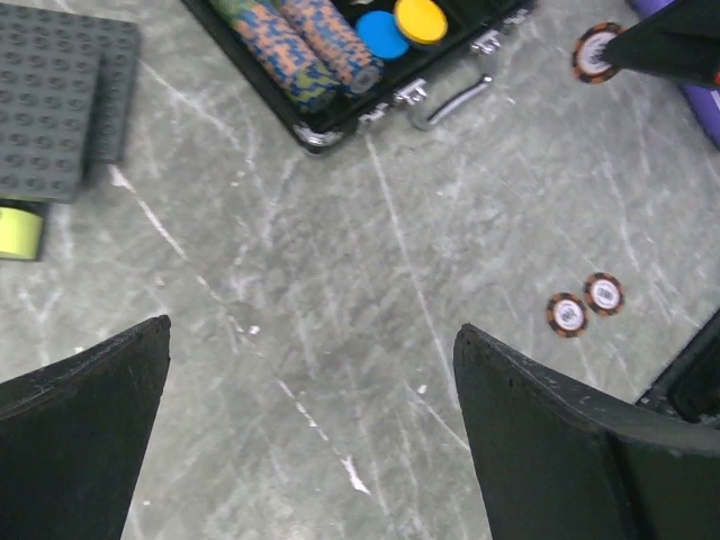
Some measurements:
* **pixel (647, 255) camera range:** 18.8 in.
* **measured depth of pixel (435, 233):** 16.9 in.
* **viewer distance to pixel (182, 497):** 13.3 in.
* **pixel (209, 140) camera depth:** 15.8 in.
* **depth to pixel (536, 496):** 3.6 in.
